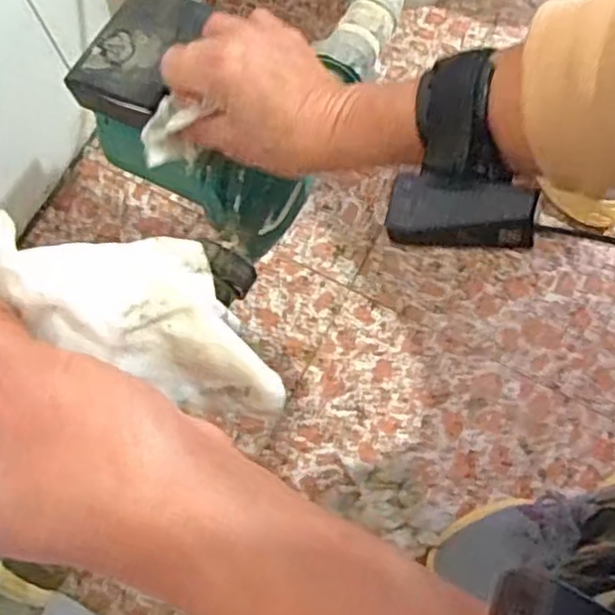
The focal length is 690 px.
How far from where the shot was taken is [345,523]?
20.2cm

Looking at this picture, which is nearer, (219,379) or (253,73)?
(219,379)

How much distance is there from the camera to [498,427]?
0.645 m

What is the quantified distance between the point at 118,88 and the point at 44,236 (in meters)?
0.323

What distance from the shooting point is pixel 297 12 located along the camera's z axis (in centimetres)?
76.8

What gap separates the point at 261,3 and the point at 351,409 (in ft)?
1.536

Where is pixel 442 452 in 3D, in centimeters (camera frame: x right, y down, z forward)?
(12.3, 13.2, 63.8)

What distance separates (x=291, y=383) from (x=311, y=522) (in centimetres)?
46.7

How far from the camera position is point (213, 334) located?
23.2 cm

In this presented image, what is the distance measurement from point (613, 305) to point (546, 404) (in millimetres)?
119

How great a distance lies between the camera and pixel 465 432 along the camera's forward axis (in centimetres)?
64.4

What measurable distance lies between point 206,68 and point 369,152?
0.099 metres

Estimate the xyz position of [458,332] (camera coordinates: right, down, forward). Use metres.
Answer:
(0.144, 0.024, 0.663)

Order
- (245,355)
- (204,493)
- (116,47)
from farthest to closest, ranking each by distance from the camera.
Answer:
(116,47) → (245,355) → (204,493)

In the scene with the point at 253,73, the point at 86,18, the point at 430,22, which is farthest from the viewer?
the point at 430,22

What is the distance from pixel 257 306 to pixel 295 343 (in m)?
0.053

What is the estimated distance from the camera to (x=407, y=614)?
0.607ft

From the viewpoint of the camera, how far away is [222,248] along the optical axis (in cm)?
44.5

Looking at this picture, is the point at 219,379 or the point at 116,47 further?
the point at 116,47

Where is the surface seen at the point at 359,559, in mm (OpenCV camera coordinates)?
(14, 69, 191)

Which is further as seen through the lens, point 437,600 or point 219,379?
point 219,379

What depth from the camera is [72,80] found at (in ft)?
1.439

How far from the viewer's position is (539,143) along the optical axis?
0.962ft
